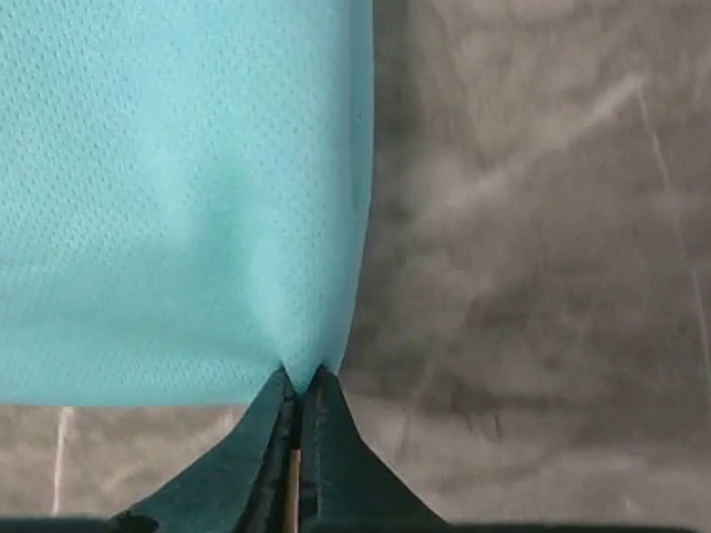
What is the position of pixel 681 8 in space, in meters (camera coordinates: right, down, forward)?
(0.049, -0.039, 0.115)

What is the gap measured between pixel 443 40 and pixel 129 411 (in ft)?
0.35

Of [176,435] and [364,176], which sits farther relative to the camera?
[176,435]

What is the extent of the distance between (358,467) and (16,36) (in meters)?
0.10

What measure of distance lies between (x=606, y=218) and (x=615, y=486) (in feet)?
0.20

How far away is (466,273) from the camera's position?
14.0 centimetres

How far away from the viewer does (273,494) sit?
0.283 ft

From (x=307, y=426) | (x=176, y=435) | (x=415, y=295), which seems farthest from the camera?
(x=176, y=435)

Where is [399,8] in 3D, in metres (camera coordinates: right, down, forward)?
(0.007, -0.042, 0.122)

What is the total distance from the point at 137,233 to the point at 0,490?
100mm

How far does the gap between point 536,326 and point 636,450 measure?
3.5 centimetres

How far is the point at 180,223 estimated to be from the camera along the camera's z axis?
0.14 m

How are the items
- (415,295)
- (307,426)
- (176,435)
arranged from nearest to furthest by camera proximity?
1. (307,426)
2. (415,295)
3. (176,435)

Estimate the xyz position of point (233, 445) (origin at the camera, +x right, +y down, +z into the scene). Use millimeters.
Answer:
(-17, 25, 102)

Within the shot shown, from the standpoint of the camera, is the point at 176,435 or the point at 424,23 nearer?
the point at 424,23

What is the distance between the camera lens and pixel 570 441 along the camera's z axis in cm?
15.1

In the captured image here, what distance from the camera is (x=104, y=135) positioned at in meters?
0.13

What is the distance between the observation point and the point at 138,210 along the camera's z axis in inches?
5.33

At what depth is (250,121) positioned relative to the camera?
0.12m

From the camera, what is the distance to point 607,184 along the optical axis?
0.420 ft

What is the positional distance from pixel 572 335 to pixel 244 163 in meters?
0.07

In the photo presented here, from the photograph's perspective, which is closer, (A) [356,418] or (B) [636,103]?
(B) [636,103]

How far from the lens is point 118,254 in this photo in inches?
5.46
